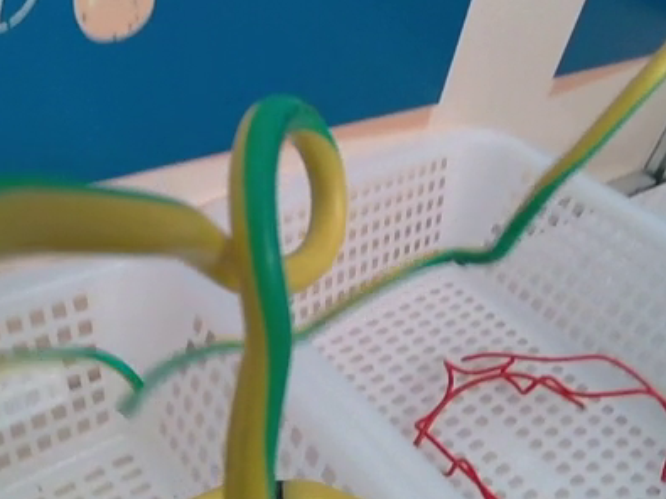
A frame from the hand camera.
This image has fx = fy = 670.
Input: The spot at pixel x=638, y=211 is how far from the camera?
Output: Maybe 42.5 centimeters.
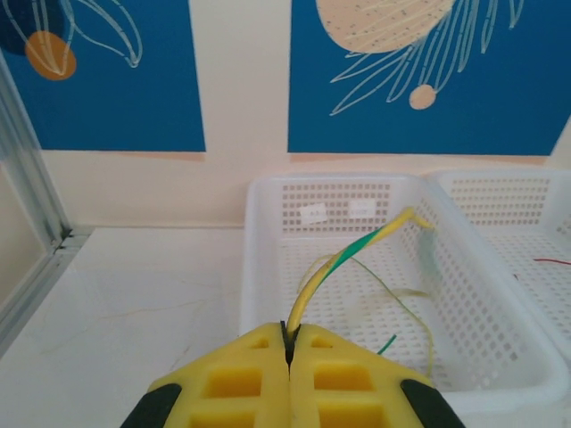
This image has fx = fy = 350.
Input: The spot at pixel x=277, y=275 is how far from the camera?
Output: Maybe 48.3 centimeters.
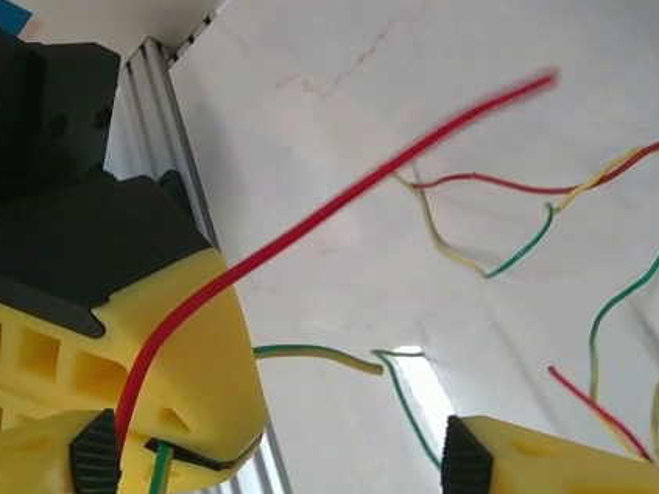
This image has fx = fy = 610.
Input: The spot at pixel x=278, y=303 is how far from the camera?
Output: Maybe 47.5 centimeters.
